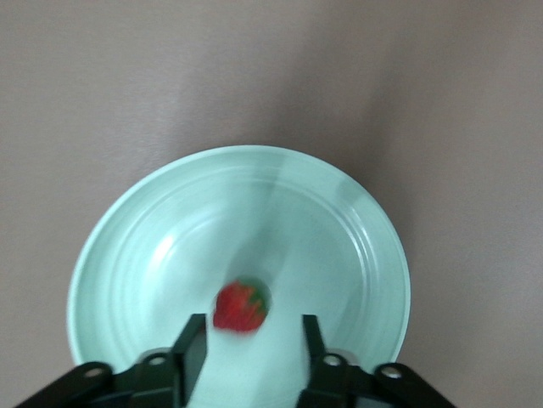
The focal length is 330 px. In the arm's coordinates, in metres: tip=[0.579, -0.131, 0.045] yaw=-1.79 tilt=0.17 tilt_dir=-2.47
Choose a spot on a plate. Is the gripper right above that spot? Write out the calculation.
Plate: at (305, 246)
Where the gripper would land: (249, 303)
Error right in the picture ≈ 0.037 m
Error up in the picture ≈ 0.028 m
Picture right, in the arm's axes = (cos(yaw), sin(yaw)) = (cos(-1.79), sin(-1.79)) = (-0.217, -0.976)
Picture up, in the arm's axes = (-sin(yaw), cos(yaw)) = (0.976, -0.217)
Move = error right * picture right + error up * picture up = 0.037 * (-0.217, -0.976) + 0.028 * (0.976, -0.217) = (0.019, -0.042) m
Goal = tip + move = (0.579, -0.131) + (0.019, -0.042) = (0.598, -0.173) m
Length of the move = sqrt(0.019^2 + (-0.042)^2) = 0.046 m
Lined up (within 0.02 m)? 0.046 >= 0.02, so no
